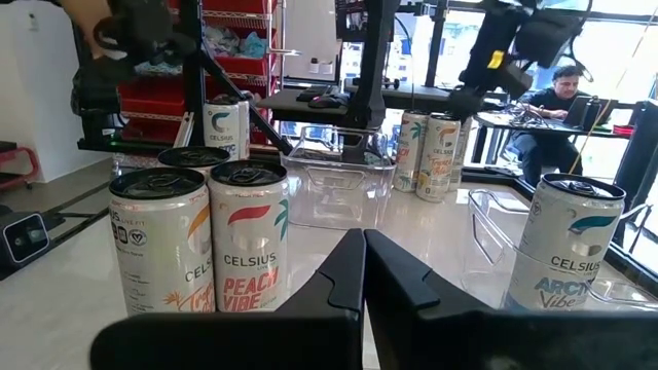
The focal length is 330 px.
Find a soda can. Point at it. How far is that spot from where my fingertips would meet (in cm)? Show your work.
Where the fingertips would meet: at (367, 243), depth ≈ 10.9 cm
Soda can: at (577, 209), depth ≈ 24.2 cm
Ahead = object depth - fingertip depth = 24.2 - 10.9 = 13.3 cm
Right of the fingertips ≈ 16.6 cm
Down from the fingertips ≈ -0.2 cm
Total distance = √(ahead² + right² + down²) = √(13.3² + 16.6² + (-0.2)²) = 21.3 cm
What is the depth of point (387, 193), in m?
0.48
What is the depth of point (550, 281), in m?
0.26
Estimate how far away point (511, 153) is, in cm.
310.7
